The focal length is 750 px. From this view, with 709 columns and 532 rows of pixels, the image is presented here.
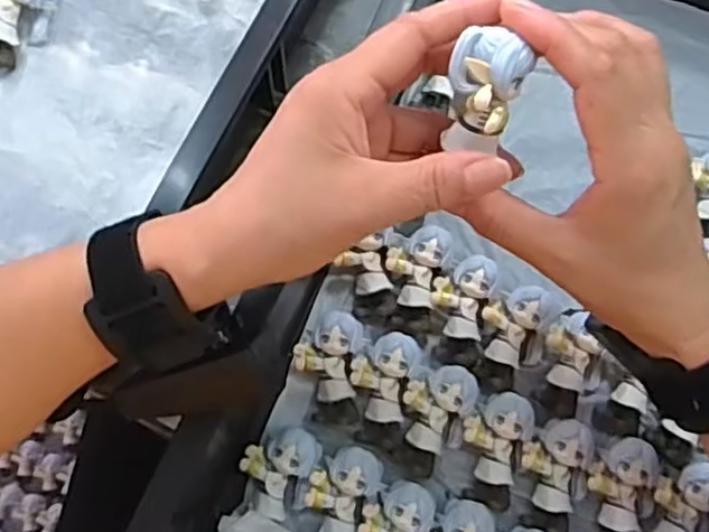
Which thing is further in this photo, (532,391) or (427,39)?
(532,391)

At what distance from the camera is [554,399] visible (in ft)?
1.45

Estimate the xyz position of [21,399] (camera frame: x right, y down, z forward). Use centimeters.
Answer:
(-13.6, 5.4, 31.1)

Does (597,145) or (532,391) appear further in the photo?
(532,391)

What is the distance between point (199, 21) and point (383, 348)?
22.7 cm

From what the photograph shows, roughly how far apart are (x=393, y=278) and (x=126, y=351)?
0.20 m

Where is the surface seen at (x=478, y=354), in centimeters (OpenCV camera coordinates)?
(7.3, 5.2, 44.1)

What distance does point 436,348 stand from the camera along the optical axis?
0.45 metres

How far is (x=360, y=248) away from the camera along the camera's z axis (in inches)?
17.48

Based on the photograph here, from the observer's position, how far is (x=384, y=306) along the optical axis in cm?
44.4

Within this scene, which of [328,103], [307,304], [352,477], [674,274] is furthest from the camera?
[307,304]

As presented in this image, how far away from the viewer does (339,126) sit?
0.27 metres

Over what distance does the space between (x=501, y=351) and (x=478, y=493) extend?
8.2 cm

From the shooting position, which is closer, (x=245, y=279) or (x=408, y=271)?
(x=245, y=279)

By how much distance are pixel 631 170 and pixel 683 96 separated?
0.887 ft

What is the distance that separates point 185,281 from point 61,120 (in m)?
0.22

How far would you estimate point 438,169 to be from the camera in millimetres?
273

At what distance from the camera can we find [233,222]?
0.28 metres

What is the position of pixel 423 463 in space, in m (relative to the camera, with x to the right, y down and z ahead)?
(0.039, 0.111, 0.425)

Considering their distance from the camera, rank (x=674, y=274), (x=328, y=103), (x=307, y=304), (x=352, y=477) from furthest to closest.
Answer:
(x=307, y=304), (x=352, y=477), (x=674, y=274), (x=328, y=103)

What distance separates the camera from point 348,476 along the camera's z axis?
0.41 meters

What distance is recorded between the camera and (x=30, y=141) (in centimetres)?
44.1

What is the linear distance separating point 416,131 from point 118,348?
148 millimetres
